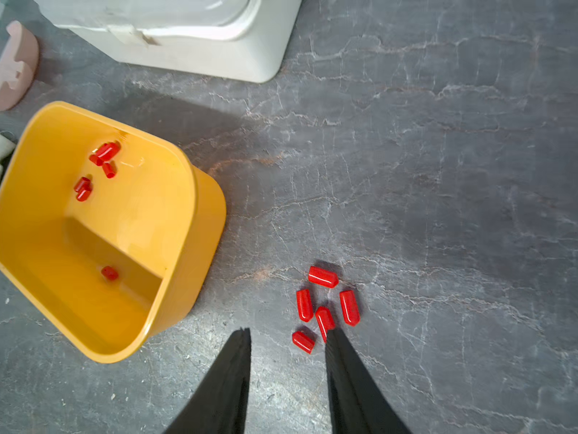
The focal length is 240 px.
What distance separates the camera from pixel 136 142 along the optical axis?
28.7 centimetres

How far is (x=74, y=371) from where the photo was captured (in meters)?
0.275

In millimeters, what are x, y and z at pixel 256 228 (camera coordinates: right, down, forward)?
(-31, 10, 227)

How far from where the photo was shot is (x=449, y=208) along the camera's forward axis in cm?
18.1

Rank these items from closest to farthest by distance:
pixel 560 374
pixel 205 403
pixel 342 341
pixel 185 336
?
1. pixel 205 403
2. pixel 342 341
3. pixel 560 374
4. pixel 185 336

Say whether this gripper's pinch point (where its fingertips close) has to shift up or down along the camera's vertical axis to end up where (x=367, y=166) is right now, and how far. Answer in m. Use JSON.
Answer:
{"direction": "up", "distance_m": 0.088}

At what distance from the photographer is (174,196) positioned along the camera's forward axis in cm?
25.8

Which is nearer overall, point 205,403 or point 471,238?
point 205,403

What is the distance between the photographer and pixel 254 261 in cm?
22.3

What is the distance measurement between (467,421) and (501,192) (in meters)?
0.146

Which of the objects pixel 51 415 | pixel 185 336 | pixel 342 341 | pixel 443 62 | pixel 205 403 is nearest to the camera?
pixel 205 403

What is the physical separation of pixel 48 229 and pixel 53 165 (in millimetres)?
72

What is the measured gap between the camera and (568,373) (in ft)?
0.497

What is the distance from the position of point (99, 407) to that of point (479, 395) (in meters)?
0.345

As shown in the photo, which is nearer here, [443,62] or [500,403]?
[500,403]

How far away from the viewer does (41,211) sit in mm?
287

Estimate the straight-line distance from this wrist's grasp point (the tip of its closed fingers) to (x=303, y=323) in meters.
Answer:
0.113

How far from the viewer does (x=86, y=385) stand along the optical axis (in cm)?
26.7

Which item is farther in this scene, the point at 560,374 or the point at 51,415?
the point at 51,415

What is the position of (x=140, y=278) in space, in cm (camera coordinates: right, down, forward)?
(-15.8, 6.1, 25.8)

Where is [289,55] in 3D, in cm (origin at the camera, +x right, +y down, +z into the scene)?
(0.0, -15.1, 24.0)

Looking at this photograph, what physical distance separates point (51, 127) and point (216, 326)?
0.274m

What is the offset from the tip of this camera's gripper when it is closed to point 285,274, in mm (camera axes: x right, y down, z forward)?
(-3, -2, 116)

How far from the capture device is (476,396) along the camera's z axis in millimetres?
163

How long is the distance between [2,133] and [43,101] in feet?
0.340

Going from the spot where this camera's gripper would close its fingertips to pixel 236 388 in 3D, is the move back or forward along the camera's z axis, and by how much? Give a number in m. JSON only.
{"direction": "back", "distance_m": 0.020}

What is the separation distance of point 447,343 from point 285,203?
0.508 ft
